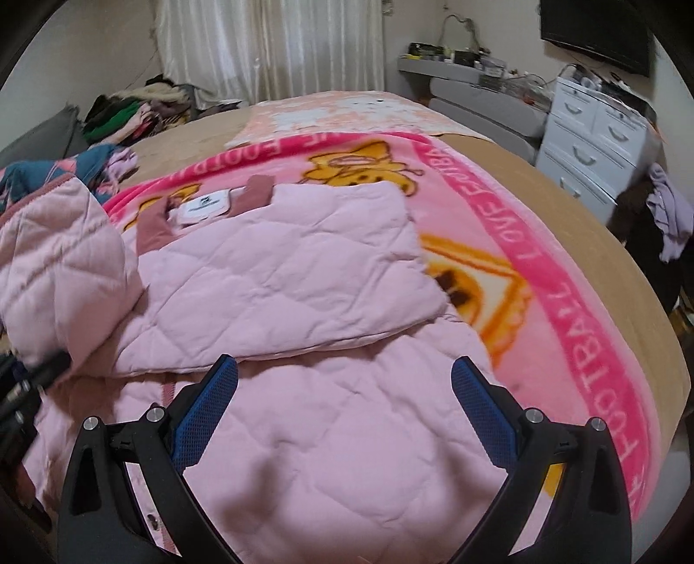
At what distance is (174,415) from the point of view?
66mm

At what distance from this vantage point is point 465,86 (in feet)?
4.26

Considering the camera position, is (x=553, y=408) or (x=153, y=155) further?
(x=153, y=155)

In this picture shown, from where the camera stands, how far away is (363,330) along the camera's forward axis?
7.49 inches

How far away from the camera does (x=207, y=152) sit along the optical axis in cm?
68.0

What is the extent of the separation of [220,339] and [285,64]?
103.22 inches

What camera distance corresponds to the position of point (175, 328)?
0.597 ft

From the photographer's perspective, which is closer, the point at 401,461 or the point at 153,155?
the point at 401,461

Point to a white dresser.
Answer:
(598,134)

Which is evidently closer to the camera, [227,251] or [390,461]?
[390,461]

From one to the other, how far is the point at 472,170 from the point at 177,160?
2.842 feet

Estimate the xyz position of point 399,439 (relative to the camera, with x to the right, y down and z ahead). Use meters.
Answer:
(0.034, 0.098, 0.146)

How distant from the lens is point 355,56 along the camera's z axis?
1833mm

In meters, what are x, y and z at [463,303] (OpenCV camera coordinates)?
(0.116, 0.018, 0.245)

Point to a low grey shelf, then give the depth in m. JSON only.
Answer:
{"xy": [477, 90], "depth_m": 1.211}

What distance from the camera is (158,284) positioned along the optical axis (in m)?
0.20

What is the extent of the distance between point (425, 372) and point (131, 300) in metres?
0.26

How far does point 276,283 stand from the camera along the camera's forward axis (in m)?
0.21

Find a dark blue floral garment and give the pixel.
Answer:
(51, 173)

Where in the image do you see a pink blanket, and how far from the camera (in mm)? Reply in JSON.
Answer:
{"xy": [542, 269], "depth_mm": 272}

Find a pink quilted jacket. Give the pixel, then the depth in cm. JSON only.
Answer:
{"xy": [303, 277], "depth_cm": 21.4}

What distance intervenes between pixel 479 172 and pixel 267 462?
55.4 centimetres
